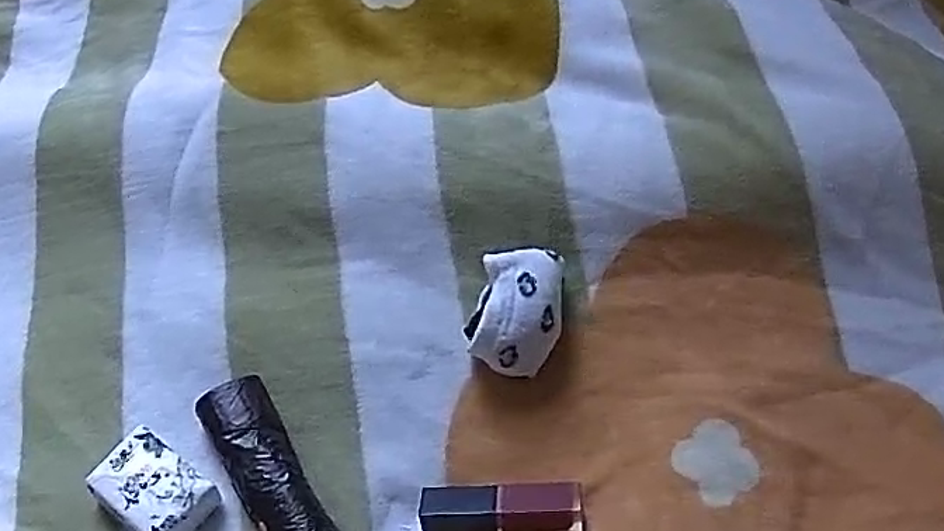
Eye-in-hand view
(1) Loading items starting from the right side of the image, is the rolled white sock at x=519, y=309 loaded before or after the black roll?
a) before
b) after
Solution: a)
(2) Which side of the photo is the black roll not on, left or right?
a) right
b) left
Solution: a)
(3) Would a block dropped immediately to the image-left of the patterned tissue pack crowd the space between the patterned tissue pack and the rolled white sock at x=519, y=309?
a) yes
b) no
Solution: b)
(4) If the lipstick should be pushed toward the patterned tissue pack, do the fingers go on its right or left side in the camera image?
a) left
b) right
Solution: b)
